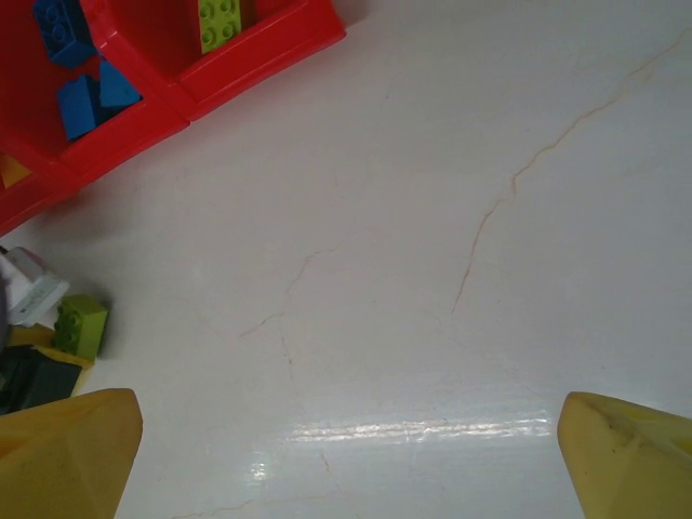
(1) How far must the jaws travel forward to reach the level of the red three-bin plastic tray at pixel (x=270, y=48)?
Solution: ~206 millimeters.
(2) Lateral offset, tool tip to the red three-bin plastic tray at pixel (x=270, y=48)?
Solution: Left by 46 millimeters.
(3) In the wrist-mounted camera's picture, how far above or below the tool's aim does the red three-bin plastic tray at pixel (x=270, y=48) appear?
Solution: Up by 72 millimeters.
